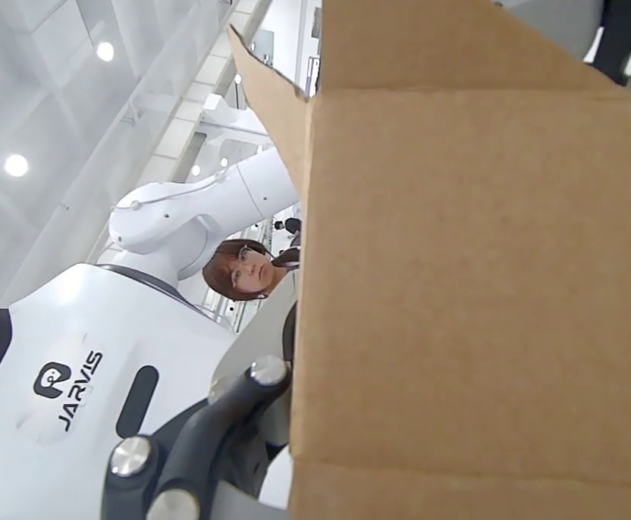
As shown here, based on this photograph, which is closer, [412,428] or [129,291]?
[412,428]

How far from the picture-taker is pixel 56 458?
30.8 cm

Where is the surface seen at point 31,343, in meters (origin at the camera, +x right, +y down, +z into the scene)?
(-0.285, 0.083, 0.354)

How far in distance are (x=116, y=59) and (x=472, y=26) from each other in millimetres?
5811

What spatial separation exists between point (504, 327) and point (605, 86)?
5.3 cm

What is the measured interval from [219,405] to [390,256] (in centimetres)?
4.6

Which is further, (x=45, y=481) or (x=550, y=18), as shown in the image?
(x=45, y=481)

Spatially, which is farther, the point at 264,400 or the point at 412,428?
the point at 264,400

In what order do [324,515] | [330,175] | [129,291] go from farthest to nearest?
[129,291]
[330,175]
[324,515]

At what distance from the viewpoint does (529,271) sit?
0.06 meters

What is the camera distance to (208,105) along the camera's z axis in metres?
5.89

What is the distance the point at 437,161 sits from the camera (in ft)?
0.23

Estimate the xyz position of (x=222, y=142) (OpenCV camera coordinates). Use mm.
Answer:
(-1622, -2001, 6216)

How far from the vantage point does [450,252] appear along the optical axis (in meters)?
0.07

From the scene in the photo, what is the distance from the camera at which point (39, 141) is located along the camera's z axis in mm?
4080

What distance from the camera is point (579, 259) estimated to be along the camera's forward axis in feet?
0.20

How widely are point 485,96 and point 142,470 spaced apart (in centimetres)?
9.9

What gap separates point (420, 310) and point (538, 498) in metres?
0.03

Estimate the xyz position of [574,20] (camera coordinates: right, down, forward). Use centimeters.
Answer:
(10.1, -9.4, 13.3)

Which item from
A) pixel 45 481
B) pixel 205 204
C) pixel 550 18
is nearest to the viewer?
pixel 550 18

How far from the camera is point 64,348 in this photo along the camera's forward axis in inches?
13.52

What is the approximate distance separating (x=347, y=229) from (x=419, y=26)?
0.138 ft

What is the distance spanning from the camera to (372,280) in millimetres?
64
